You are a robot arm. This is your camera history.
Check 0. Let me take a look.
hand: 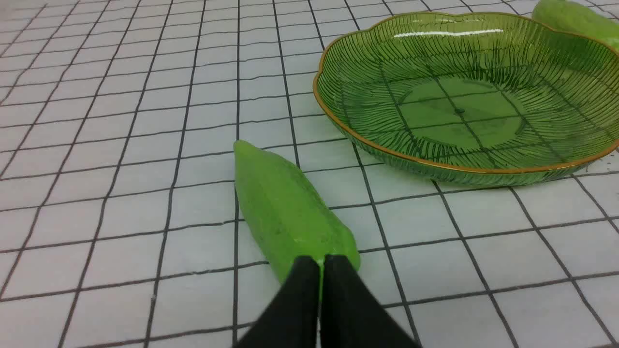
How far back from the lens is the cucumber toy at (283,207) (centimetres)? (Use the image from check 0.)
24
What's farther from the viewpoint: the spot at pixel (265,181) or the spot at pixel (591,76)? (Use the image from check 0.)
spot at pixel (591,76)
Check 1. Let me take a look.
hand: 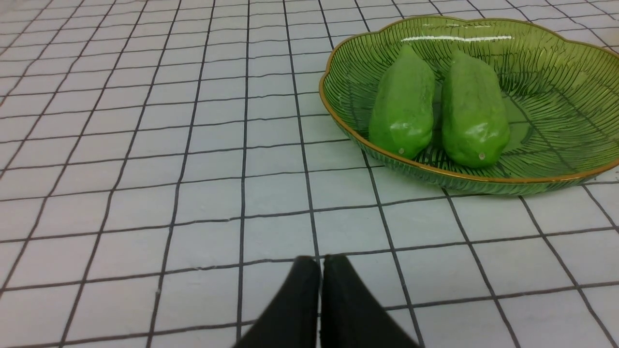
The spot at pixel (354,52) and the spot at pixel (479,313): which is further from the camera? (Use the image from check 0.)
spot at pixel (354,52)
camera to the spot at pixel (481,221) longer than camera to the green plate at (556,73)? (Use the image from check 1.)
No.
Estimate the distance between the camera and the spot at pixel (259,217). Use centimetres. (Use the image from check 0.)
25
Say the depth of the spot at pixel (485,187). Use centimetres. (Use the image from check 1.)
28
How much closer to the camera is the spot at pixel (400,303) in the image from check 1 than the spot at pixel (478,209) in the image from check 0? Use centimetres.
5
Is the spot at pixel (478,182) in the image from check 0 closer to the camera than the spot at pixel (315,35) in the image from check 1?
Yes.
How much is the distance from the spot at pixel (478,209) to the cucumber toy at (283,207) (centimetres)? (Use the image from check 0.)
14
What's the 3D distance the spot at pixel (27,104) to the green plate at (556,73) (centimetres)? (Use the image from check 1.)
49
